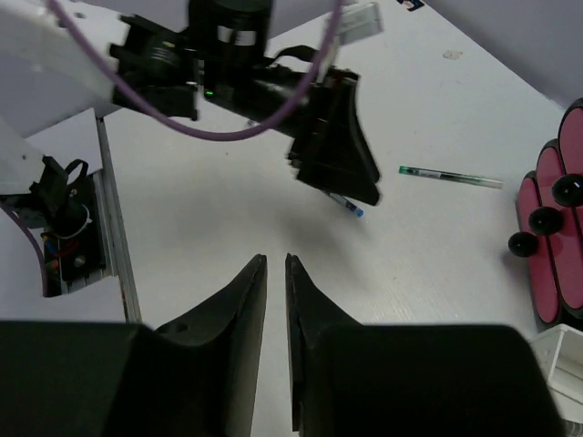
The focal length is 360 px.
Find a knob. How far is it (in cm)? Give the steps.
Location: (567, 188)
Opposite edges: (567, 175), (567, 206)
Size in the image = 206 - 175 = 31 px
True size: about 2.8 cm
Distance from the camera = focal length * true size / size in the image = 360 * 2.8 / 31 = 32.5 cm
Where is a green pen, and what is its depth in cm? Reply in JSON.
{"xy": [480, 181], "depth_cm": 50.6}
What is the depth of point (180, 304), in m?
0.51
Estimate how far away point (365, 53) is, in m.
0.68
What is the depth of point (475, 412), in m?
0.03
